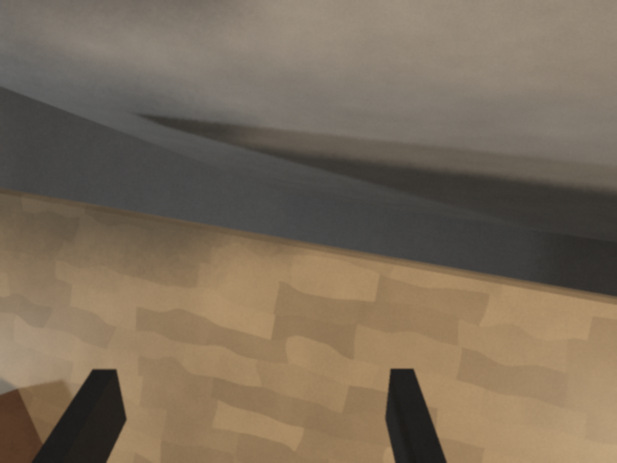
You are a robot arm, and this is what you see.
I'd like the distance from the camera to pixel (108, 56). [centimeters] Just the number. 19.5
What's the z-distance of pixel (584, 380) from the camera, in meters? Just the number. 0.164
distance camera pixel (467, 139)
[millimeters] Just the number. 235
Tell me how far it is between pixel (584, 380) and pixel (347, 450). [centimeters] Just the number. 9.9
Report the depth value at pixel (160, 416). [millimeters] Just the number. 209
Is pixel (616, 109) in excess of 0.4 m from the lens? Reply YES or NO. NO
